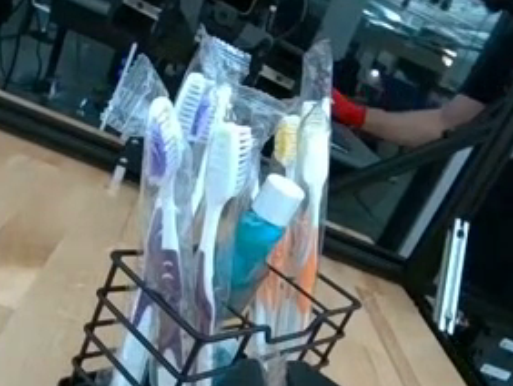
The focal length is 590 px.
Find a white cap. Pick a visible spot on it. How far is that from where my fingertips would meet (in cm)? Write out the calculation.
Where the fingertips would meet: at (269, 385), depth ≈ 11.0 cm
White cap: at (279, 197), depth ≈ 32.6 cm
Ahead = object depth - fingertip depth = 32.6 - 11.0 = 21.6 cm
Right of the fingertips ≈ 2.5 cm
Down from the fingertips ≈ -6.6 cm
Distance = sqrt(ahead^2 + right^2 + down^2) = sqrt(21.6^2 + 2.5^2 + (-6.6)^2) = 22.7 cm
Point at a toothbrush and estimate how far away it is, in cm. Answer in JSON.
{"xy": [231, 141], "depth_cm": 24.2}
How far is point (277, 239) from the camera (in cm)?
33.8
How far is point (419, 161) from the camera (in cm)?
74.1
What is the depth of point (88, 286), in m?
0.474
